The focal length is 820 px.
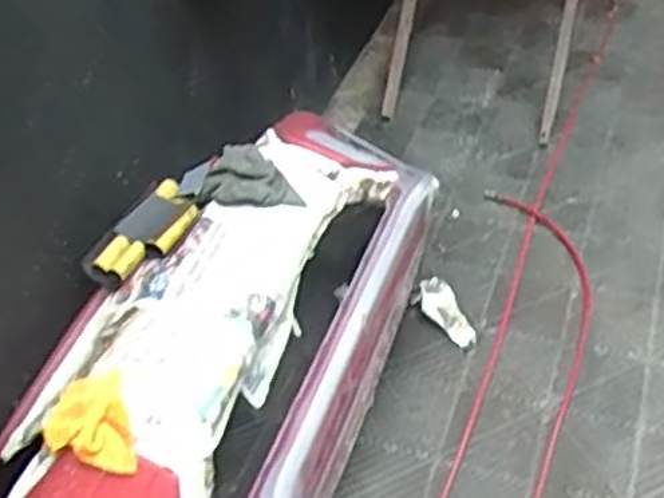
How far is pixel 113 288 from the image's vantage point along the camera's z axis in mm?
1605

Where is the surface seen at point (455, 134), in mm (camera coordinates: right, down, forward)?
(378, -349, 2497)

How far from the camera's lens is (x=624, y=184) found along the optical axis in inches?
88.19

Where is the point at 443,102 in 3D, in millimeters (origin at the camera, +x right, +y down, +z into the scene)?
(354, -464, 2592)

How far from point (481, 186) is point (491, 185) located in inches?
1.20

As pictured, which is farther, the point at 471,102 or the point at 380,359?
the point at 471,102

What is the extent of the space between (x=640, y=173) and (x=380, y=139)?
788 mm

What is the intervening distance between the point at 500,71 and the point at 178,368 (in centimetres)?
168.5

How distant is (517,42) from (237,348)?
68.80 inches

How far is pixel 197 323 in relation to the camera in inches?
57.11

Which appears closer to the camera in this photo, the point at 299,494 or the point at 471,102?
the point at 299,494

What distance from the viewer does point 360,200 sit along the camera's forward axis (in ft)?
6.016

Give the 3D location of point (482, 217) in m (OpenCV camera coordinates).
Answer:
(0.405, -0.085, 2.201)

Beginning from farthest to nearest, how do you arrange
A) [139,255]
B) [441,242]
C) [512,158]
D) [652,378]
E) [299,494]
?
[512,158]
[441,242]
[652,378]
[139,255]
[299,494]

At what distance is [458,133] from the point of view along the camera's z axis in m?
2.506

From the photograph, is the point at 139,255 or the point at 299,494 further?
the point at 139,255

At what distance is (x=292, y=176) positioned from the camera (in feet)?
5.659

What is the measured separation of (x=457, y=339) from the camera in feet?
6.349

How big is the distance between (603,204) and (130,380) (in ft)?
4.638

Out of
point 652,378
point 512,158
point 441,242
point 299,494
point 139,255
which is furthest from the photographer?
point 512,158

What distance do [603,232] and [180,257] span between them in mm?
1170

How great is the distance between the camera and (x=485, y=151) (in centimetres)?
246.8

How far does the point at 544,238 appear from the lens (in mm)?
2146
